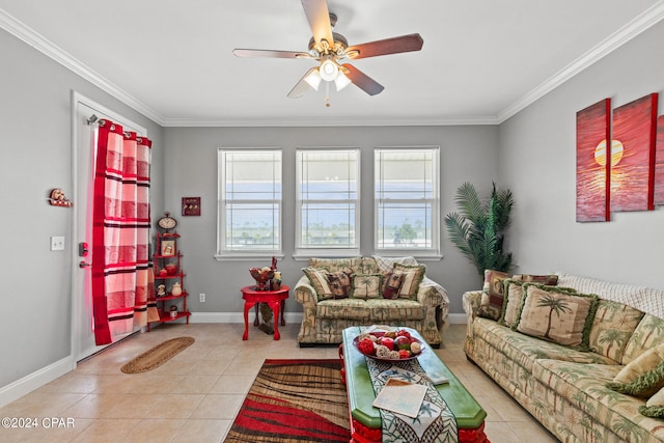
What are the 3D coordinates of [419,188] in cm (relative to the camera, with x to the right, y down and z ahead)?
(118, -45, 462)

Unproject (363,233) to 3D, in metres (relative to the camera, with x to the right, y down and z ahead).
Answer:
(0.42, 0.17, 4.58)

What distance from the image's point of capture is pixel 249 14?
234cm

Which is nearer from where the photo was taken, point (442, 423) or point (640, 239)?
point (442, 423)

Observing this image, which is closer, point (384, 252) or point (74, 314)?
point (74, 314)

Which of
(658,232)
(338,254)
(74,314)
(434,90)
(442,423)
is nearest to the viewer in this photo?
(442,423)

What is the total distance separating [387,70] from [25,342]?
3.69 m

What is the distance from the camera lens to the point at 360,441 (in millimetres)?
1604

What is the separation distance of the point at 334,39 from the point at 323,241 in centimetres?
272

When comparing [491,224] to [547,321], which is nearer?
[547,321]

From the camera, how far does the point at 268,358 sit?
330 centimetres

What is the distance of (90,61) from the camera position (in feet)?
9.91

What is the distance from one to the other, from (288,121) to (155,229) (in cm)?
224

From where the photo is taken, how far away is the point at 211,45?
273cm

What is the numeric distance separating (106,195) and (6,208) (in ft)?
2.98

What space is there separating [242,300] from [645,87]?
14.7ft

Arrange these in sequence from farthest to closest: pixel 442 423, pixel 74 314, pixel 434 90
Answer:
pixel 434 90, pixel 74 314, pixel 442 423

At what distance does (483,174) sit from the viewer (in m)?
4.57

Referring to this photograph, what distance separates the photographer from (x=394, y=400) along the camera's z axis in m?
1.69

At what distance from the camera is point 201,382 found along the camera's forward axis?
9.19 ft

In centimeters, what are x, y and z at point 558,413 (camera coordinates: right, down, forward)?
(130, 110, 196)

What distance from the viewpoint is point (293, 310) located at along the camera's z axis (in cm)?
452

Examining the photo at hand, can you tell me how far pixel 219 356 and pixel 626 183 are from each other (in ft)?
12.3
